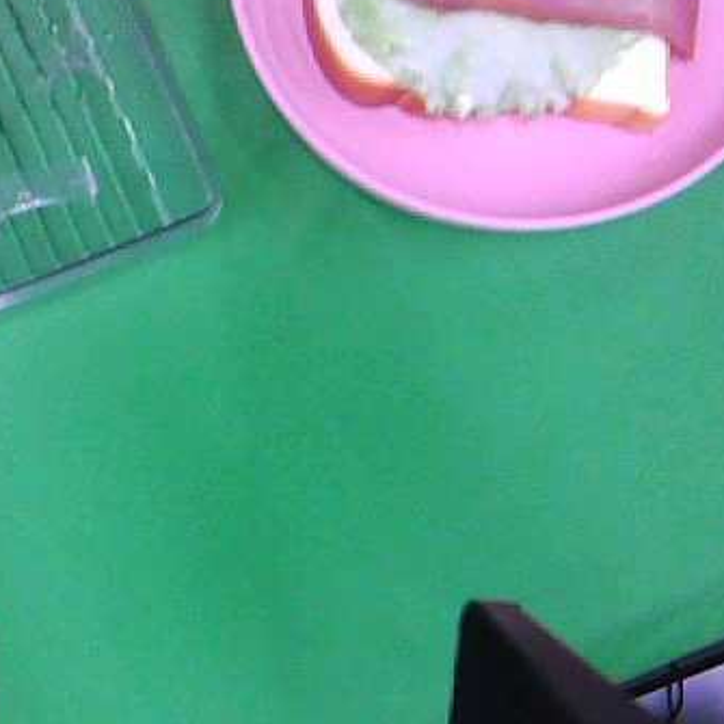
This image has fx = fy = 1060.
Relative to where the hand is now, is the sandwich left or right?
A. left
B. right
B
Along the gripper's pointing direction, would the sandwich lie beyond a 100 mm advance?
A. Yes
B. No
A
